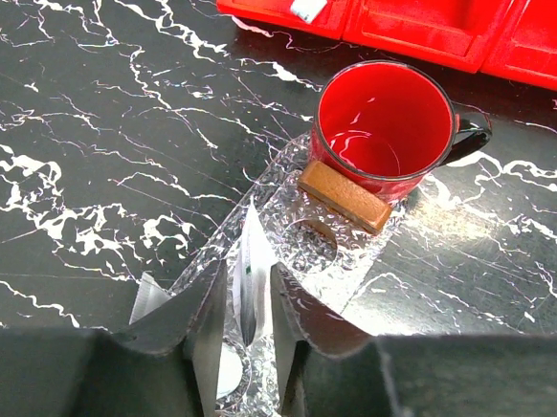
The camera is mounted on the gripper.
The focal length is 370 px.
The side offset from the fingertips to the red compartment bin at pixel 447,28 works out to 16.4 cm to the right.
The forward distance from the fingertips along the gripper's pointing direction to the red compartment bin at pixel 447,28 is 24.5 cm.
